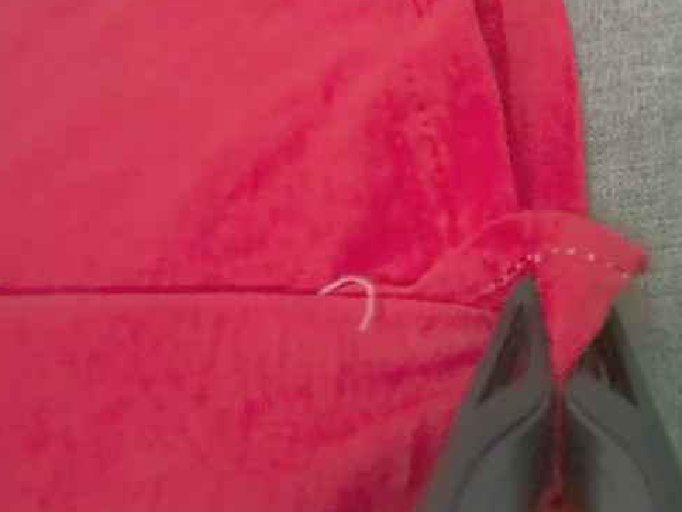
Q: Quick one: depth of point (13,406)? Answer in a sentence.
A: It's 135 mm away.
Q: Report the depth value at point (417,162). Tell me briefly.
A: Around 117 mm.
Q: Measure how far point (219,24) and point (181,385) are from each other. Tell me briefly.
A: Straight line: 75 mm.
